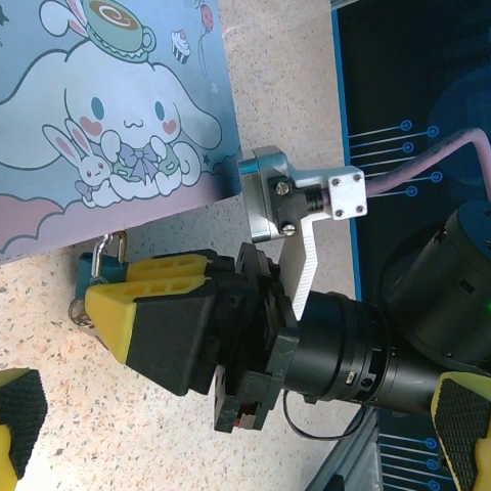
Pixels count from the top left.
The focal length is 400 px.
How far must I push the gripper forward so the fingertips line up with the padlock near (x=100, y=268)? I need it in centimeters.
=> 11.3 cm
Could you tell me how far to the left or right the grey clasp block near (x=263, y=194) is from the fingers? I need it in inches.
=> Right: 0.5 in
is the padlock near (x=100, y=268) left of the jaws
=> Yes
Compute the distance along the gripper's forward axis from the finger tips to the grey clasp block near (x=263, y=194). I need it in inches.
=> 3.9 in
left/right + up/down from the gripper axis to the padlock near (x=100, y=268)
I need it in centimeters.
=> Left: 7.2 cm, then down: 3.4 cm
